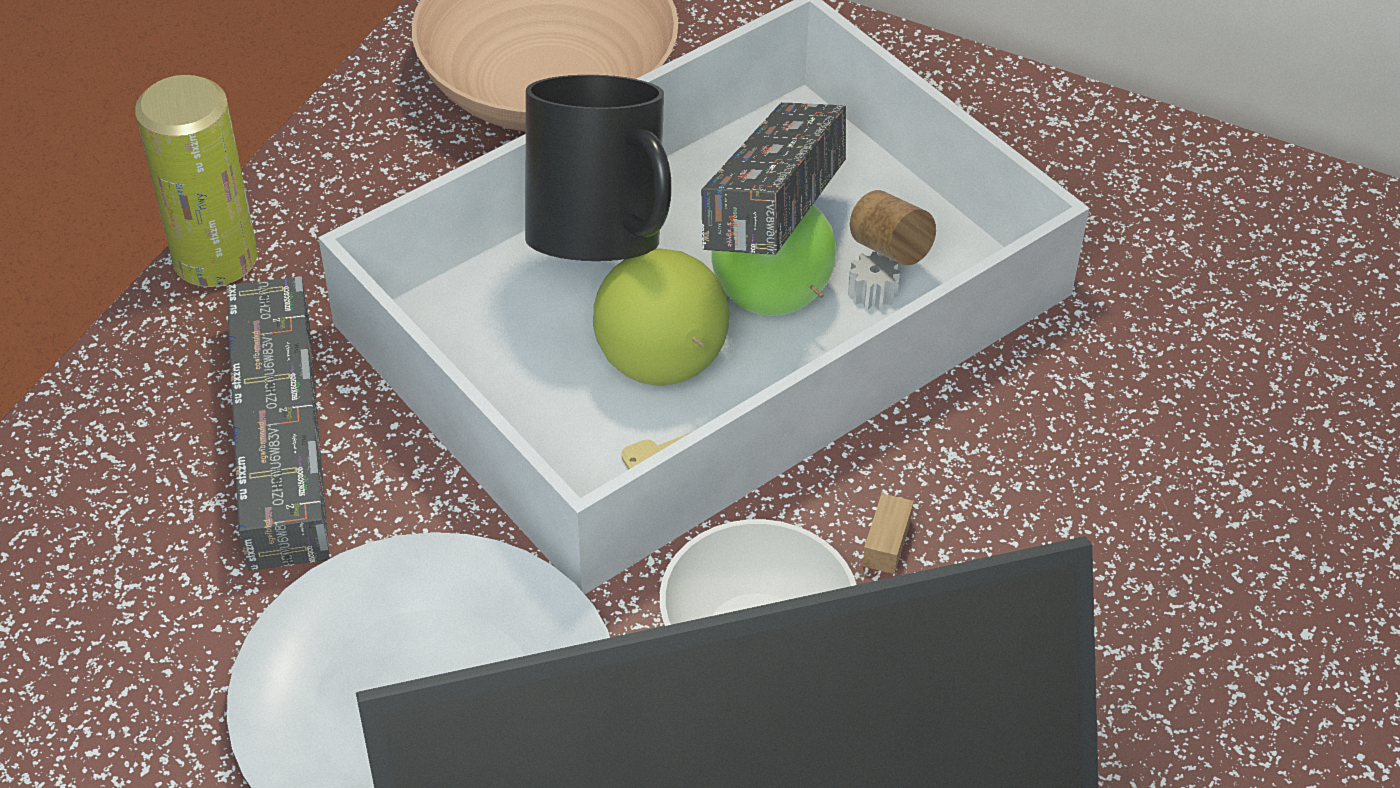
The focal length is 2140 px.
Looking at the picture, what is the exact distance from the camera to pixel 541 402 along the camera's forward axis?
1278mm

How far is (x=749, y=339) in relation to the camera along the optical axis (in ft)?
4.31

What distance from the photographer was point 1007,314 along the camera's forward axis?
1307 millimetres

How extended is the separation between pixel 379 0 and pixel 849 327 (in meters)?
1.67

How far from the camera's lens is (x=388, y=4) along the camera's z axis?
9.271 ft

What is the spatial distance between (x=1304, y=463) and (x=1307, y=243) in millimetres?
186

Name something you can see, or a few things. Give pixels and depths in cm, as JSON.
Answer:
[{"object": "can", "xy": [197, 179], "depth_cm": 126.9}, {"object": "box", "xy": [275, 425], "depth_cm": 121.8}]

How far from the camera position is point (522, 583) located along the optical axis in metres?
1.18

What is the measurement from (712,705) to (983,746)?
0.14 meters

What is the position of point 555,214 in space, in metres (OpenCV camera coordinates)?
(-0.083, -0.103, 1.232)

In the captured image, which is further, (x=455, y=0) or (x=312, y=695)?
(x=455, y=0)

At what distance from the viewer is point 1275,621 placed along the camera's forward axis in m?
1.18

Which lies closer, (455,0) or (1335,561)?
(1335,561)

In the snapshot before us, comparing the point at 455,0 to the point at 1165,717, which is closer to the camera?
the point at 1165,717

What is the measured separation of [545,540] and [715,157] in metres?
0.34

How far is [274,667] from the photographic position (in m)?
1.14

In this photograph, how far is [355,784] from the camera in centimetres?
110.3

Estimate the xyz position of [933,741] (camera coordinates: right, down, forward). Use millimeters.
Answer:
(108, 161, 991)
